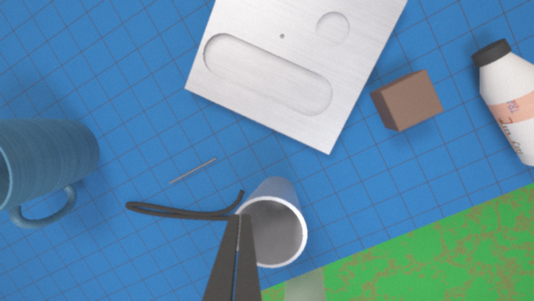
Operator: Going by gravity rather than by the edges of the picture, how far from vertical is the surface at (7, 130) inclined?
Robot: 1 deg
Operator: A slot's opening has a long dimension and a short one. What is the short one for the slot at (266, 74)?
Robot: 4.9 centimeters
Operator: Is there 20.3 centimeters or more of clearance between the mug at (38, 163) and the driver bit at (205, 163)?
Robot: no
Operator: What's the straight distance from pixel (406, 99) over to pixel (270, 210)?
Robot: 21.0 centimeters
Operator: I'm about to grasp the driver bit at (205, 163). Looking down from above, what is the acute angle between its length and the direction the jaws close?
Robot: 29 deg
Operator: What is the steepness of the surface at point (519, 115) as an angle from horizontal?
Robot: 45 deg
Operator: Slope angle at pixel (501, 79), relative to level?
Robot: 45 deg
